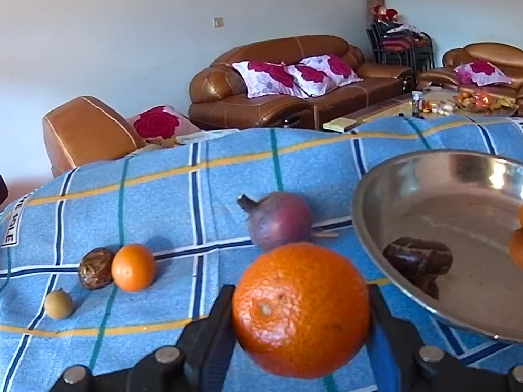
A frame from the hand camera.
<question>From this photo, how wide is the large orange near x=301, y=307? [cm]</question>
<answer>4.3 cm.</answer>
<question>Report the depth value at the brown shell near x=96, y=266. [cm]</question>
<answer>23.1 cm.</answer>
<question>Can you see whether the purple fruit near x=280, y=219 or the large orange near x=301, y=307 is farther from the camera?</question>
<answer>The purple fruit.</answer>
